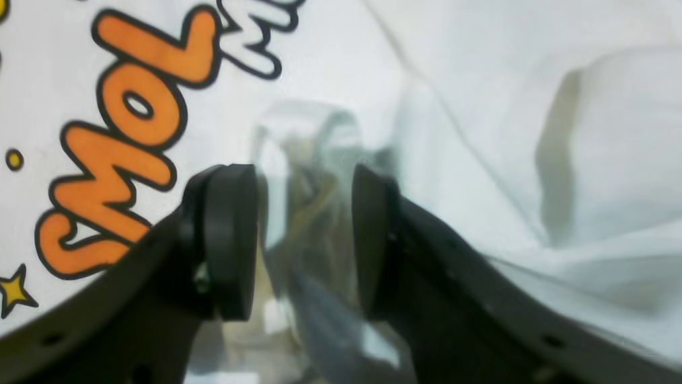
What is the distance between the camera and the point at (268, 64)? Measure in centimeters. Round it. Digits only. 15
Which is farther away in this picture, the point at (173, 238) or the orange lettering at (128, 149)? orange lettering at (128, 149)
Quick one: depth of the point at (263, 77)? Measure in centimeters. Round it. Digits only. 15
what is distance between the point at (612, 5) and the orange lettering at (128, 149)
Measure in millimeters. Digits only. 195
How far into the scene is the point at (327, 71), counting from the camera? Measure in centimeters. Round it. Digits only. 15
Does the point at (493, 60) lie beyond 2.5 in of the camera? Yes.
